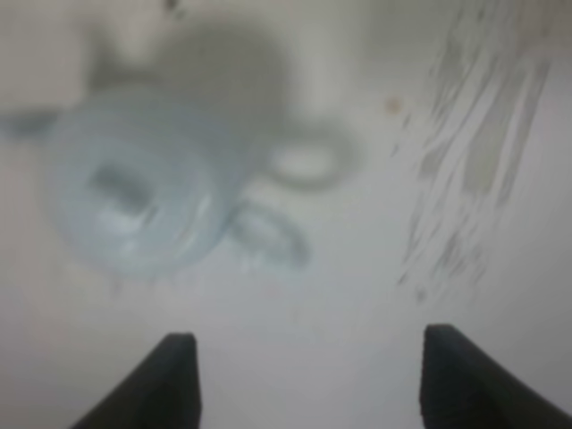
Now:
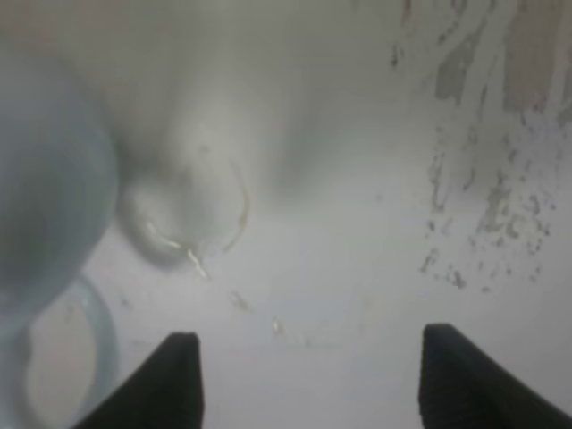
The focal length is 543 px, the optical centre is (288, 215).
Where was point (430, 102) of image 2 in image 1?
[416, 178]
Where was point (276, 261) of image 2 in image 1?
[303, 267]
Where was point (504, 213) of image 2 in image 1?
[456, 254]
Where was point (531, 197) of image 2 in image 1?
[475, 247]
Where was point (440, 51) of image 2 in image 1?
[426, 148]
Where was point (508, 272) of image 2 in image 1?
[456, 295]
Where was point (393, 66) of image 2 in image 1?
[396, 153]
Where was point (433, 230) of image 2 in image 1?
[409, 260]
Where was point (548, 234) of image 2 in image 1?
[483, 273]
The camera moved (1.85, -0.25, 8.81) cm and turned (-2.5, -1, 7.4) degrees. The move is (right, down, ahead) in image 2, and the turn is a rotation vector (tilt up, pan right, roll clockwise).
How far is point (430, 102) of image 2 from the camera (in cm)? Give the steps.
In image 1: (416, 178)
Lens distortion: small
With the camera's turn undone = (416, 178) rotated by (2.5, 1, -7.4) degrees = (419, 137)
Parallax in y = 137 - 102 = 35 px
Pixels from centre = 137 - 215 = -78 px
Depth = (focal length * move down - pixels from centre * move ahead) / parallax = (543 * (-0.25) - (-78) * 8.81) / 35 = (-135.75 - (-687.18)) / 35 = 551.43 / 35 = 15.8 cm
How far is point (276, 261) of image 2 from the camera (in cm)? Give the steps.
In image 1: (303, 267)
Lens distortion: small
With the camera's turn undone = (303, 267) rotated by (2.5, 1, -7.4) degrees = (317, 240)
Parallax in x = 317 - 276 = 41 px
Pixels from centre = 317 - 288 = 29 px
Depth = (focal length * move right - pixels from centre * move ahead) / parallax = (543 * 1.85 - 29 * 8.81) / 41 = (1004.55 - 255.49) / 41 = 749.06 / 41 = 18.3 cm
